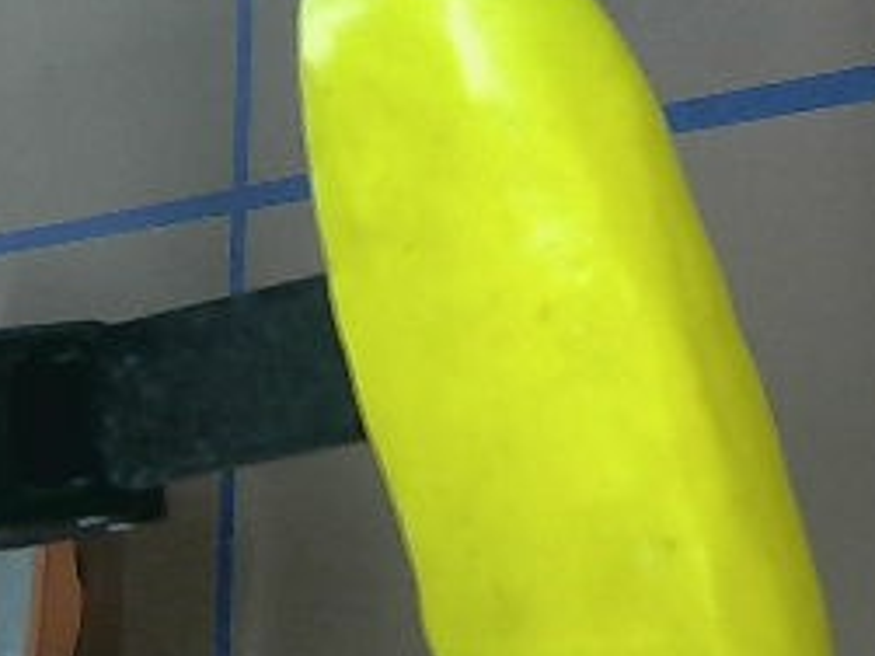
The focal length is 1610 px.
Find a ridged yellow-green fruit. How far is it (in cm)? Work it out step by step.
Location: (562, 403)
Opposite edges: (397, 517), (776, 434)
Size in the image = sqrt((776 - 397)^2 + (517 - 434)^2) = 388 px
True size: about 3.7 cm
Depth = focal length * true size / size in the image = 1610 * 3.7 / 388 = 15.4 cm
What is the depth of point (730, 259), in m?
0.474
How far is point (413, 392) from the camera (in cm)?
15.1
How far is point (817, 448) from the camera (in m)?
0.445
